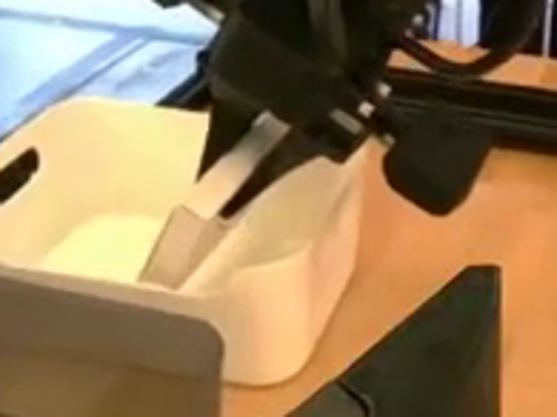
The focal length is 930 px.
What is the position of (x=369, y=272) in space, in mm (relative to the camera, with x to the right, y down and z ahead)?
(56, 38, 561)

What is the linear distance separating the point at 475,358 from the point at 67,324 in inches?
15.61

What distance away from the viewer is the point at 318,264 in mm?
478

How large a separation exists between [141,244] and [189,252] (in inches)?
5.24

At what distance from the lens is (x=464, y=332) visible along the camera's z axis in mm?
84

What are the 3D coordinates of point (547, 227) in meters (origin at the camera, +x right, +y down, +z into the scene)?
(0.175, 0.013, 0.586)

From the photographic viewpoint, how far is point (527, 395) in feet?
1.531

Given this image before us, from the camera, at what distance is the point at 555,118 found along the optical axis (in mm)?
685

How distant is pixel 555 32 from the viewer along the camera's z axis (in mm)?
985

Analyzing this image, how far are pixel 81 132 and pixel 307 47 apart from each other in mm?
226

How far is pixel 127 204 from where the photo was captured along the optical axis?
599 mm

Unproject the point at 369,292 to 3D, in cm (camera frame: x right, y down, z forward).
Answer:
(5.5, 4.9, 54.5)

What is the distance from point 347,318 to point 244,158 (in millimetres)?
125

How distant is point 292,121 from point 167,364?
12.4cm

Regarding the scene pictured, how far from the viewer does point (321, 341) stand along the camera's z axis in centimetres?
51.6

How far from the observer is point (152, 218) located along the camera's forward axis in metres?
0.598

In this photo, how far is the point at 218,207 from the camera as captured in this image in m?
0.463

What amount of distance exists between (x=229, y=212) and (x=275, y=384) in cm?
9.1
